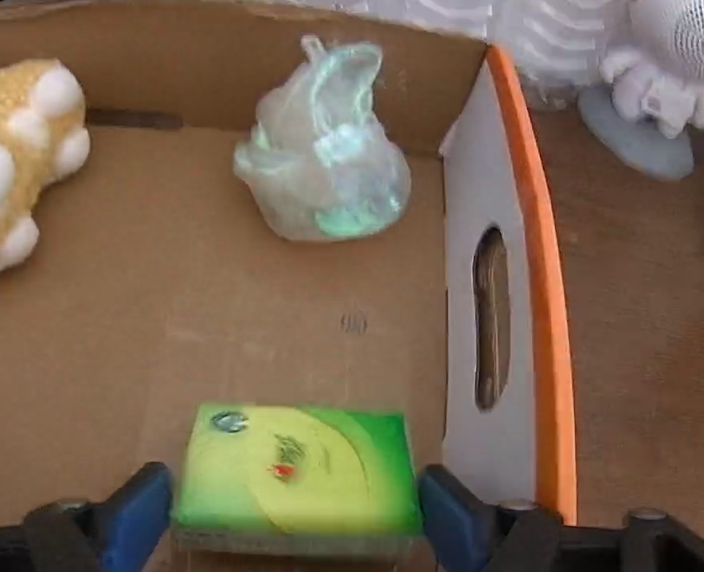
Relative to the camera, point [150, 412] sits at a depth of 18.9cm.
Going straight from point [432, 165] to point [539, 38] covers 9.9cm.
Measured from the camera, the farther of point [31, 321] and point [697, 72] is point [697, 72].
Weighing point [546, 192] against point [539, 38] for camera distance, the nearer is point [546, 192].
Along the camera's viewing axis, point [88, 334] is 20.1cm out.
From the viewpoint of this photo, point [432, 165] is 27.2cm away.
